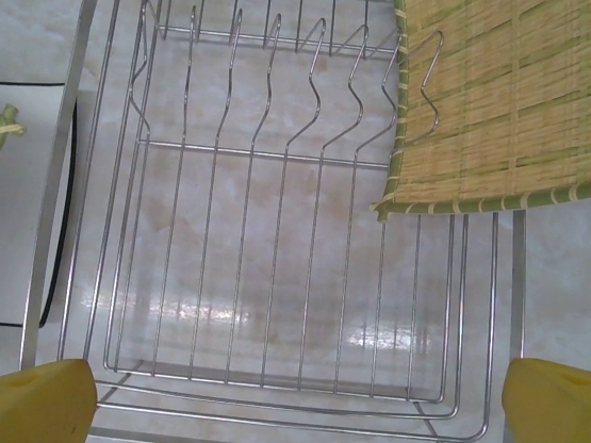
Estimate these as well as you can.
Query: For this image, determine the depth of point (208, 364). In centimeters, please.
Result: 36.5 cm from the camera.
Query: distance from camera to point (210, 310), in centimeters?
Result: 37.1 cm or so.
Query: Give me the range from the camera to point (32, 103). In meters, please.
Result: Point (32, 103) sits about 0.394 m away.
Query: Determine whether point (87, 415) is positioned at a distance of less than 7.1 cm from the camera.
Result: no
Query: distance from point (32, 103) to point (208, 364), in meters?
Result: About 0.294 m apart.
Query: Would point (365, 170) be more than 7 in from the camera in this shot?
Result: yes
